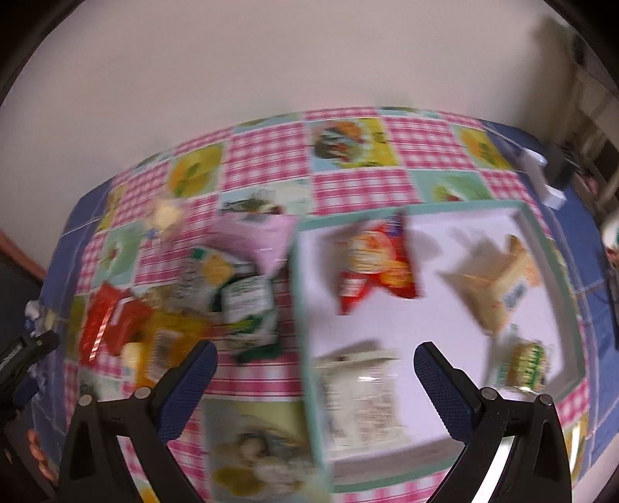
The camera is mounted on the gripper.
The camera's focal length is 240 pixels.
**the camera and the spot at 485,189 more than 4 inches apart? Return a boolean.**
true

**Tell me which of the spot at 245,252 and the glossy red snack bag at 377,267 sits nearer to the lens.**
the glossy red snack bag at 377,267

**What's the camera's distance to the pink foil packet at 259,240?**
20.0 centimeters

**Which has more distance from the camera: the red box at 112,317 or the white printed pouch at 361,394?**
the red box

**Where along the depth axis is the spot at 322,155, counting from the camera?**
29.5 centimeters

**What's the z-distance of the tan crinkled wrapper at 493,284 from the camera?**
15.7 centimeters

